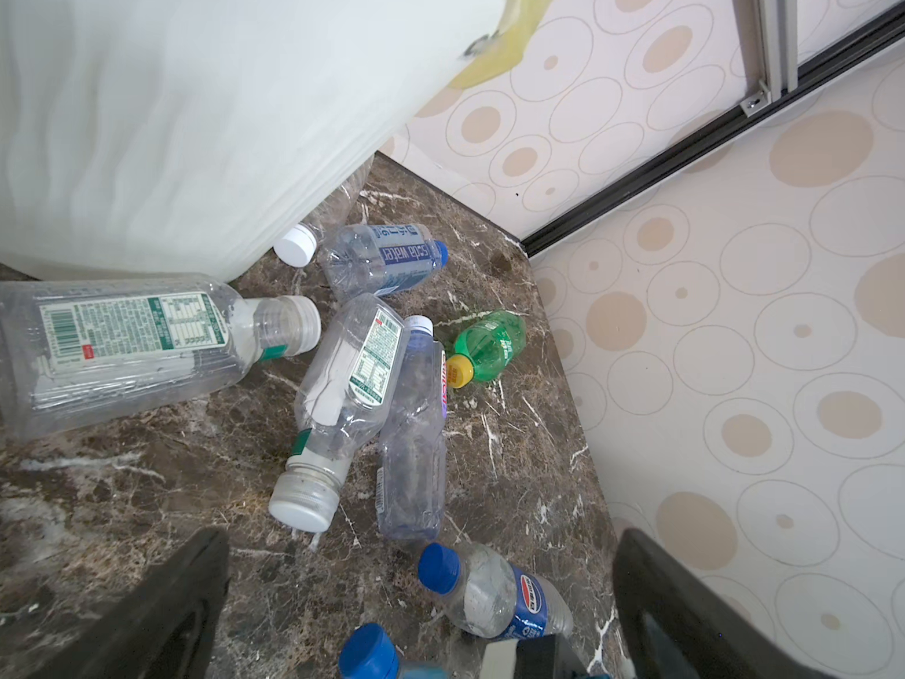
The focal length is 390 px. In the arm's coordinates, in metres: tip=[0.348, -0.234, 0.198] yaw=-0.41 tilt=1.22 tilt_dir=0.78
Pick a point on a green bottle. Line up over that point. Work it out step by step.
Green bottle: at (491, 342)
Going straight down, the gripper lands at: (159, 588)
Error right in the picture ≈ 0.239 m
Error up in the picture ≈ 0.221 m
Picture right, in the arm's axes = (cos(yaw), sin(yaw)) = (cos(-0.41), sin(-0.41)) = (0.917, -0.399)
Picture up, in the arm's axes = (-sin(yaw), cos(yaw)) = (0.399, 0.917)
Move = error right × picture right + error up × picture up = 0.239 × (0.917, -0.399) + 0.221 × (0.399, 0.917) = (0.307, 0.107) m
New position = tip + move = (0.348, -0.234) + (0.307, 0.107) = (0.655, -0.127) m
Length of the move = √(0.307² + 0.107²) = 0.325 m
Lined up to begin with (within 0.02 m)? 0.325 ≥ 0.02, so no
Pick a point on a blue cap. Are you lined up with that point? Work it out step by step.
Blue cap: at (367, 656)
Going straight down, the gripper lands at: (159, 588)
Error right in the picture ≈ 0.100 m
Error up in the picture ≈ -0.029 m
Picture right, in the arm's axes = (cos(yaw), sin(yaw)) = (cos(-0.41), sin(-0.41)) = (0.917, -0.399)
Picture up, in the arm's axes = (-sin(yaw), cos(yaw)) = (0.399, 0.917)
Move = error right × picture right + error up × picture up = 0.100 × (0.917, -0.399) + (-0.029) × (0.399, 0.917) = (0.080, -0.066) m
New position = tip + move = (0.348, -0.234) + (0.080, -0.066) = (0.428, -0.300) m
Length of the move = √(0.080² + (-0.066)²) = 0.104 m
Lined up (within 0.02 m)? 0.104 ≥ 0.02, so no
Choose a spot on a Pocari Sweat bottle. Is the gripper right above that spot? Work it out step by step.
Pocari Sweat bottle: at (499, 602)
Going straight down, the gripper lands at: (159, 588)
Error right in the picture ≈ 0.224 m
Error up in the picture ≈ -0.005 m
Picture right, in the arm's axes = (cos(yaw), sin(yaw)) = (cos(-0.41), sin(-0.41)) = (0.917, -0.399)
Picture up, in the arm's axes = (-sin(yaw), cos(yaw)) = (0.399, 0.917)
Move = error right × picture right + error up × picture up = 0.224 × (0.917, -0.399) + (-0.005) × (0.399, 0.917) = (0.203, -0.094) m
New position = tip + move = (0.348, -0.234) + (0.203, -0.094) = (0.551, -0.328) m
Length of the move = √(0.203² + (-0.094)²) = 0.224 m
Lined up (within 0.02 m)? 0.224 ≥ 0.02, so no
